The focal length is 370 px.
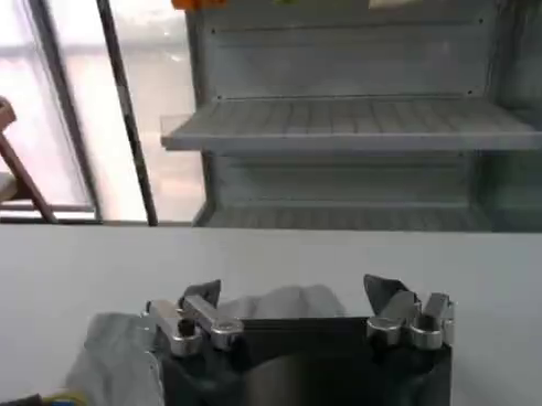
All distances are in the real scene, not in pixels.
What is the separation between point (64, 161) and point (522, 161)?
184.0 cm

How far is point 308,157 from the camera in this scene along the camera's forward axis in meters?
1.246

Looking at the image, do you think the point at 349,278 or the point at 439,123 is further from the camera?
the point at 439,123

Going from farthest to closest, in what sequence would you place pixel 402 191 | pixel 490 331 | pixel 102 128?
1. pixel 102 128
2. pixel 402 191
3. pixel 490 331

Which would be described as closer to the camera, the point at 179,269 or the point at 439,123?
the point at 179,269

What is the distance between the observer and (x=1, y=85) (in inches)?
64.60

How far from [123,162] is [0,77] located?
62.3cm

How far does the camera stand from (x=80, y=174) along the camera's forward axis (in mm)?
1744

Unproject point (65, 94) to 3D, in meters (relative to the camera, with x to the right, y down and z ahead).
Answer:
(-0.858, -0.454, 1.563)

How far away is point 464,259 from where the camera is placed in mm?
300

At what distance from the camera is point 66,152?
1.721m

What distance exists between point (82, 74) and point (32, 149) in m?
0.503

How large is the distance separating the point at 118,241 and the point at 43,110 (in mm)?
1613

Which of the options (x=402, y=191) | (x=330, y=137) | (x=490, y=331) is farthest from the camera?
(x=402, y=191)

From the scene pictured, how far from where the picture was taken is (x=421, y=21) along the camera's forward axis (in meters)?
1.034

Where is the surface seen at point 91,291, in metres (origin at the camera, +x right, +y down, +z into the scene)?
(-0.144, 0.071, 0.295)

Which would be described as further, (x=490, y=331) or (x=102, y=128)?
(x=102, y=128)

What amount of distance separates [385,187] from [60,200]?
1570 millimetres

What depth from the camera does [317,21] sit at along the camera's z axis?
42.37 inches

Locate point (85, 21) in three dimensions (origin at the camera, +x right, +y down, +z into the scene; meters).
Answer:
(-0.707, -0.692, 1.427)

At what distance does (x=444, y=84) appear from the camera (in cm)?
109.7

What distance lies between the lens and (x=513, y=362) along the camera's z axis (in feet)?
0.684

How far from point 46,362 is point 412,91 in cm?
115.1
